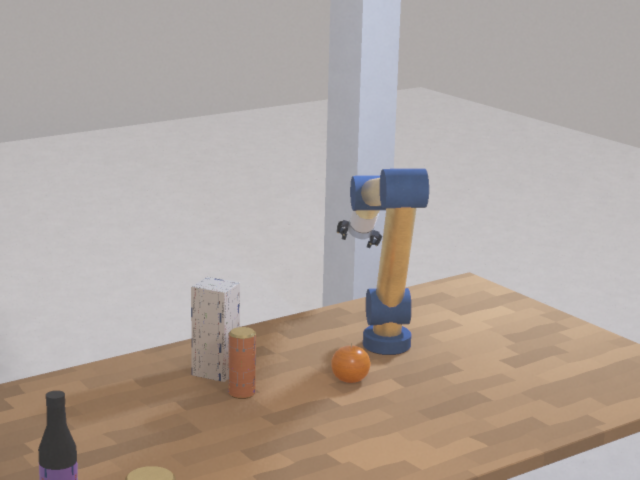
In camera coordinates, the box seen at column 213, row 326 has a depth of 2.7 meters.
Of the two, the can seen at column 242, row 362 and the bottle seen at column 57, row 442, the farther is the can.
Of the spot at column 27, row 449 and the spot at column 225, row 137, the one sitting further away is the spot at column 225, row 137.
